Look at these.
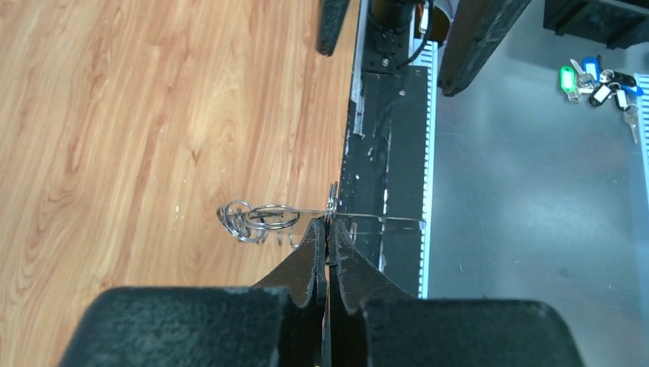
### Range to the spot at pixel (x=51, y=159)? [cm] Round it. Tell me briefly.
About 44 centimeters.

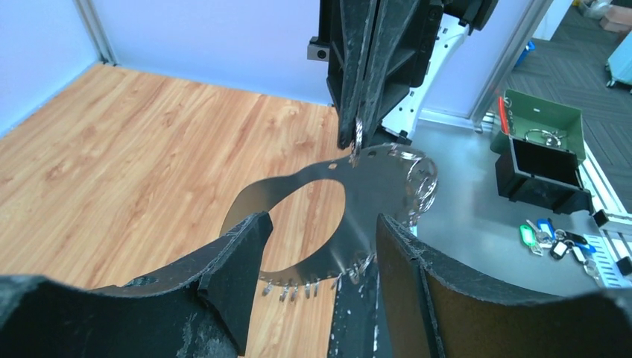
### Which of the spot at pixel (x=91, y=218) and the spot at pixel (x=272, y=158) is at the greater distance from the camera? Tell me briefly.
Probably the spot at pixel (x=272, y=158).

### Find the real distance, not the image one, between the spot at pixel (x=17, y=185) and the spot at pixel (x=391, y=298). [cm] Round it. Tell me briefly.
About 73 centimeters, straight-line.

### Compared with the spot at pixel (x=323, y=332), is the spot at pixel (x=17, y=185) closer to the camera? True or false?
False

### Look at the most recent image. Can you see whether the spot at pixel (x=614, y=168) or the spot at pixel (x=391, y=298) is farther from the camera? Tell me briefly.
Probably the spot at pixel (x=614, y=168).

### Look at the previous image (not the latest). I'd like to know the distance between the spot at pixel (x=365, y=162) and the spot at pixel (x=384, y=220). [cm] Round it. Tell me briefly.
Straight line: 9 centimeters.

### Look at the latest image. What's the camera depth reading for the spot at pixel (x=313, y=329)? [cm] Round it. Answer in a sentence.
It's 47 centimeters away.

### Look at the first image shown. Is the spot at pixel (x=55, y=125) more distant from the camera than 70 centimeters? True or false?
False

